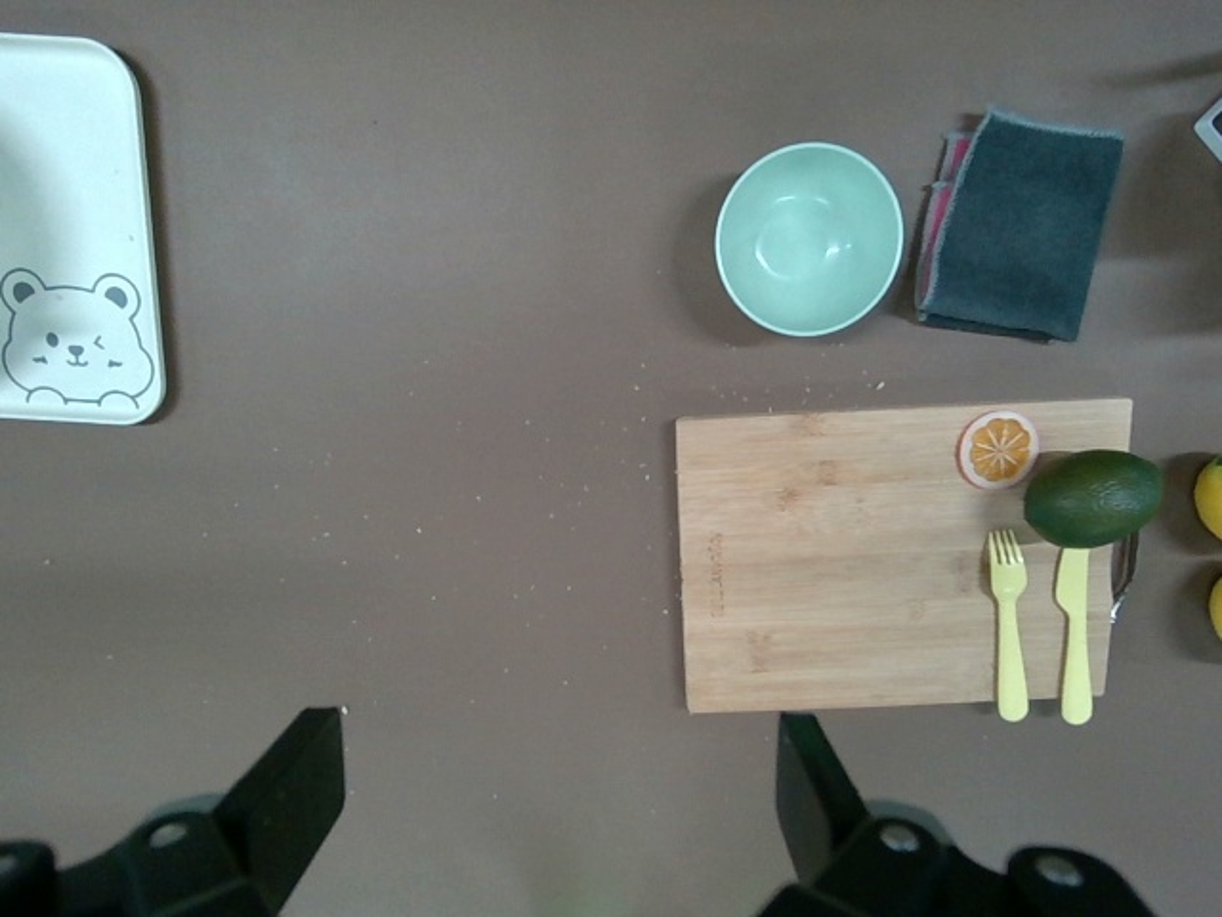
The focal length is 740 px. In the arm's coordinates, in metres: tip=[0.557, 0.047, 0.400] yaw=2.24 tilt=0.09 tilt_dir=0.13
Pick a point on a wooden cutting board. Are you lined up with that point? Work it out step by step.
Wooden cutting board: at (833, 530)
Spot straight below the gripper: (619, 439)
Offset right in the image ≈ 0.159 m
Offset up in the image ≈ -0.067 m
Image right, in the arm's axes = (cos(yaw), sin(yaw)) = (cos(2.24), sin(2.24)) = (-0.620, 0.784)
Image up, in the arm's axes = (-sin(yaw), cos(yaw)) = (-0.784, -0.620)
Move = offset right × image right + offset up × image up = 0.159 × (-0.620, 0.784) + (-0.067) × (-0.784, -0.620) = (-0.046, 0.166) m
Target = tip + move = (0.557, 0.047) + (-0.046, 0.166) = (0.511, 0.213) m
Length of the move = √((-0.046)² + 0.166²) = 0.172 m
Lined up (within 0.02 m)? 0.172 ≥ 0.02, so no
